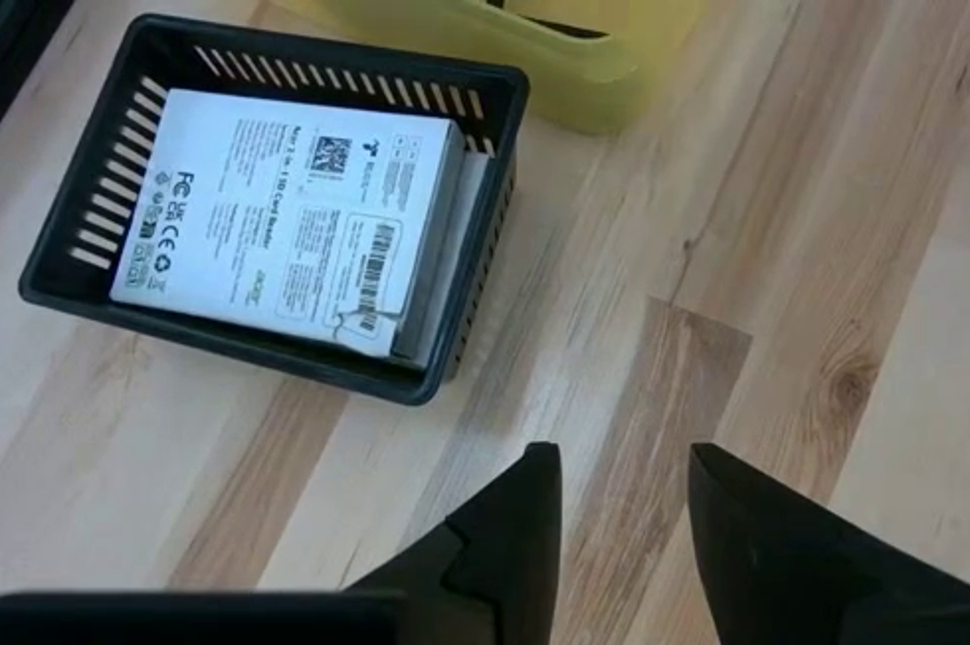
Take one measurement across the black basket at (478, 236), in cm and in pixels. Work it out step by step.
Physical span ≈ 11.4 cm
Edges: (232, 357), (318, 40)
Span in pixels = √((318 - 232)² + (357 - 40)²) = 328 px
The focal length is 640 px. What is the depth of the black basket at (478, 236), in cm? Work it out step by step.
Distance from the camera = focal length × physical span / span in pixels = 640 × 11.4 / 328 = 22.2 cm
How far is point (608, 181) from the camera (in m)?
0.25
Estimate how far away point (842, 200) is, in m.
0.24
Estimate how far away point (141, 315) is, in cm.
21.2
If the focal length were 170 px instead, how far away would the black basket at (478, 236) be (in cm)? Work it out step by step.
Distance from the camera = focal length × physical span / span in pixels = 170 × 11.4 / 328 = 5.9 cm
